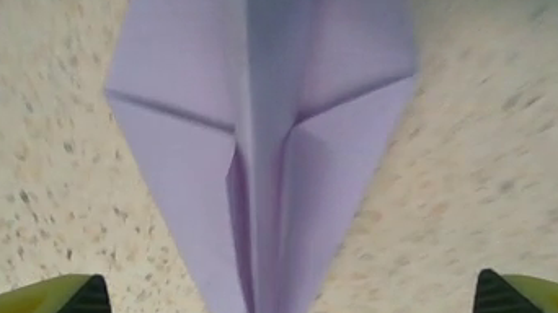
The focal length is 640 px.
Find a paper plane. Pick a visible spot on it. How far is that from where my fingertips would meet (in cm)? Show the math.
Where the fingertips would meet: at (294, 307), depth ≈ 9.3 cm
Paper plane: at (266, 145), depth ≈ 23.6 cm
Forward = object depth − fingertip depth = 23.6 − 9.3 = 14.3 cm
Right of the fingertips ≈ -0.8 cm
Down from the fingertips ≈ -0.7 cm
Total distance = √(forward² + right² + down²) = √(14.3² + (-0.8)² + (-0.7)²) = 14.3 cm
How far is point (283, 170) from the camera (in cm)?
24.1
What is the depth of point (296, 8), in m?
0.24
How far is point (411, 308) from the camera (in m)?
0.24
